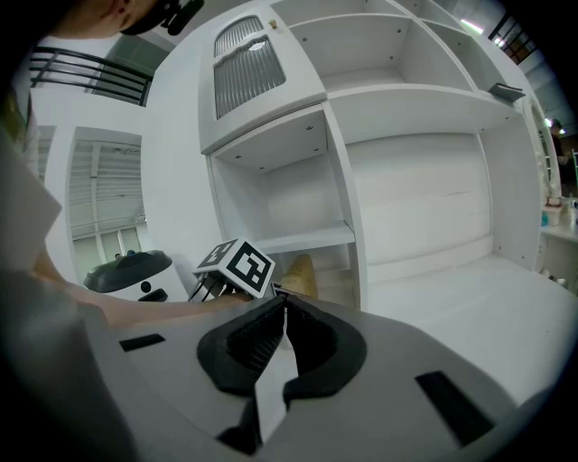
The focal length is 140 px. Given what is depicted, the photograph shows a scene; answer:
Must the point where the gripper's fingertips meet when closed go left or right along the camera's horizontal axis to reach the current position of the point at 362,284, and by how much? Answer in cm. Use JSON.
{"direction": "right", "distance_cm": 14.4}

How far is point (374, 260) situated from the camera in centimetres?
42.0

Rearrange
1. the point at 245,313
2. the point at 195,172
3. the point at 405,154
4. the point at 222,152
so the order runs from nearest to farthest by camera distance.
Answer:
1. the point at 245,313
2. the point at 222,152
3. the point at 405,154
4. the point at 195,172

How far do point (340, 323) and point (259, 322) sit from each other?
0.154 ft

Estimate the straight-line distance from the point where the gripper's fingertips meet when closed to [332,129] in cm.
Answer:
25.4

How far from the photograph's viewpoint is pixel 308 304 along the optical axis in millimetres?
90

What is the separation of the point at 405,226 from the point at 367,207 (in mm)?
149

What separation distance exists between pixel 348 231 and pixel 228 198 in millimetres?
277

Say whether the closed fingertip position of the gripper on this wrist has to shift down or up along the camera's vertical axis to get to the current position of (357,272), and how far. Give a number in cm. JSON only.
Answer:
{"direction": "down", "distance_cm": 3.6}

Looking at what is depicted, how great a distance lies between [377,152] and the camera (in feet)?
1.211

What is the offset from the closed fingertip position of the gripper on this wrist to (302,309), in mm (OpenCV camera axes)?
(16, 1, -23)

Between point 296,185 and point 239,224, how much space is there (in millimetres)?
245

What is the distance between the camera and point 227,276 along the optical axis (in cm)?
13.6

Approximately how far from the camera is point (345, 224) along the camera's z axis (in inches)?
13.02

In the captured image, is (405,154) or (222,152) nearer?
(222,152)

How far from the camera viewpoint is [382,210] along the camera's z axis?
395 mm

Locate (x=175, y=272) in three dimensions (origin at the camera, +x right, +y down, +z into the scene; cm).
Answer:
(-64.9, 25.0, 63.2)

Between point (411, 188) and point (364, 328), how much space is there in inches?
20.01

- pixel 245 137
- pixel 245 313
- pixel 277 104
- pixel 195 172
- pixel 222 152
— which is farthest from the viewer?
pixel 195 172

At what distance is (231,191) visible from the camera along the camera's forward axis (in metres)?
0.325

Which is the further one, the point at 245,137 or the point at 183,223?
the point at 183,223

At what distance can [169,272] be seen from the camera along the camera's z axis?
58.5 cm

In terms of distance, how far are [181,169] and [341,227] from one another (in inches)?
37.03

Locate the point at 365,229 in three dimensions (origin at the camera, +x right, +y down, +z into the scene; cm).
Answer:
(25.6, 0.3, 42.1)

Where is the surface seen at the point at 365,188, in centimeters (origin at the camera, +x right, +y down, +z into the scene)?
(25.0, -13.2, 40.2)

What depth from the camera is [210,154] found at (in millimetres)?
279

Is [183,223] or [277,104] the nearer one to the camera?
[277,104]
